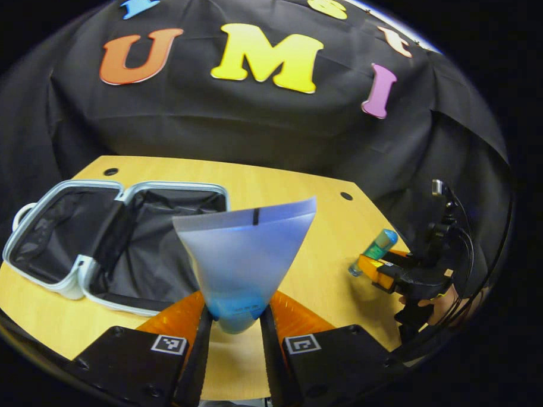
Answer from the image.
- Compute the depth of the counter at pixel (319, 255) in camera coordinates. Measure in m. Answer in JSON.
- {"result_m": 0.389}
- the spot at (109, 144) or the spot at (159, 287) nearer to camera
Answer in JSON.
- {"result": "spot at (159, 287)"}
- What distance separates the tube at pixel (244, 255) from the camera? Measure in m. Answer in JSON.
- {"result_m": 0.063}
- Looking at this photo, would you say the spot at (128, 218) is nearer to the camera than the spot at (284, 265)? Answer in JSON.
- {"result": false}
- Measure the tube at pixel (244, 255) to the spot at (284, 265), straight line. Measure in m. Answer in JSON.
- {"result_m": 0.021}
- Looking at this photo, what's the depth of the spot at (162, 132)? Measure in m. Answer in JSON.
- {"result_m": 0.535}
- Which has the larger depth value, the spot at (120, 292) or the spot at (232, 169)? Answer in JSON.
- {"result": "spot at (232, 169)"}
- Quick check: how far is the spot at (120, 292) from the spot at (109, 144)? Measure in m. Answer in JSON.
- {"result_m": 0.644}
